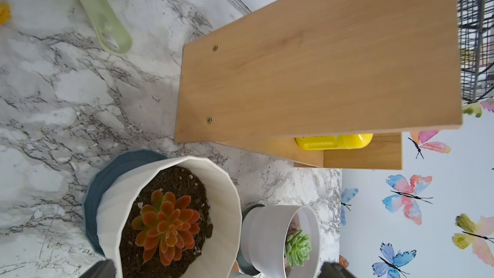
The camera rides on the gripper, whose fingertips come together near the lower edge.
- how far is the succulent near (167,221) off the gripper centerline, left or right?
A. 4.7 cm left
B. 4.7 cm right
- A.
- Advance the TCP 4 cm along its approach direction: would it remain short of the succulent near (167,221)?
A. No
B. Yes
- B.
